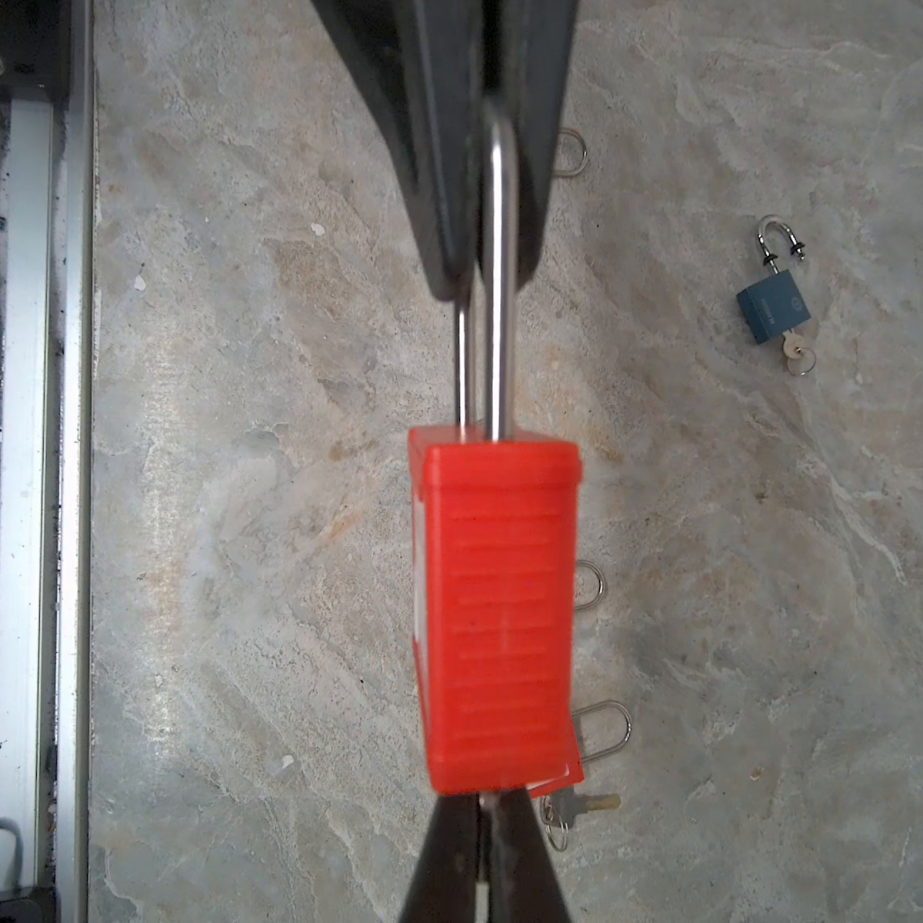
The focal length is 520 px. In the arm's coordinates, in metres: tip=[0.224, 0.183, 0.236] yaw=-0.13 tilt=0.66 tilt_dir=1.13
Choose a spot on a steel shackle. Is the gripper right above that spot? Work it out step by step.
Steel shackle: pixel (500, 343)
Spot straight below the gripper: (377, 646)
Gap right in the picture: about -0.002 m
Gap up in the picture: about 0.065 m
Picture right, in the arm's axes = (cos(yaw), sin(yaw)) = (cos(-0.13), sin(-0.13)) = (0.992, -0.130)
Picture up, in the arm's axes = (-sin(yaw), cos(yaw)) = (0.130, 0.992)
Move = gap right * picture right + gap up * picture up = -0.002 * (0.992, -0.130) + 0.065 * (0.130, 0.992) = (0.006, 0.065) m
New position = tip + move = (0.224, 0.183) + (0.006, 0.065) = (0.230, 0.248) m
Distance to move = sqrt(0.006^2 + 0.065^2) = 0.065 m
Lined up (within 0.02 m)? 0.065 >= 0.02, so no
